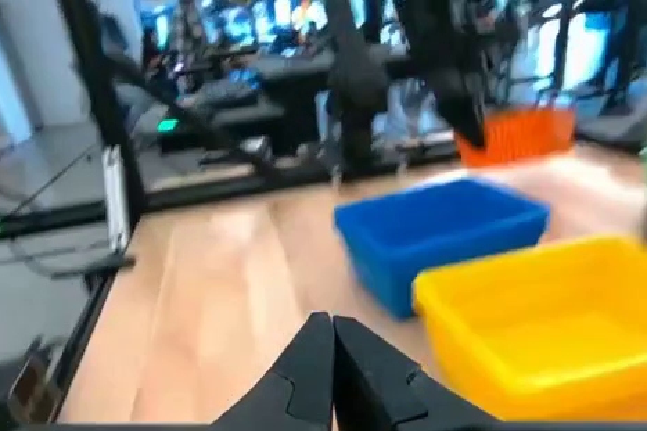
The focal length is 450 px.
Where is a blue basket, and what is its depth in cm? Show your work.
Position in the image: (420, 229)
Edges: (356, 272), (502, 187)
Size in the image = √((502 - 356)² + (272 - 187)²) = 169 px
Actual size ≈ 15.8 cm
Distance from the camera = focal length × actual size / size in the image = 450 × 15.8 / 169 = 42.1 cm
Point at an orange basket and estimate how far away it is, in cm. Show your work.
Position in the image: (527, 132)
Edges: (511, 109), (521, 158)
Size in the image = √((521 - 511)² + (158 - 109)²) = 50 px
Actual size ≈ 5.4 cm
Distance from the camera = focal length × actual size / size in the image = 450 × 5.4 / 50 = 48.6 cm
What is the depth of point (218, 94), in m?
1.118
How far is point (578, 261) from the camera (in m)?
0.307
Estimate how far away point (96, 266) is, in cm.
52.9
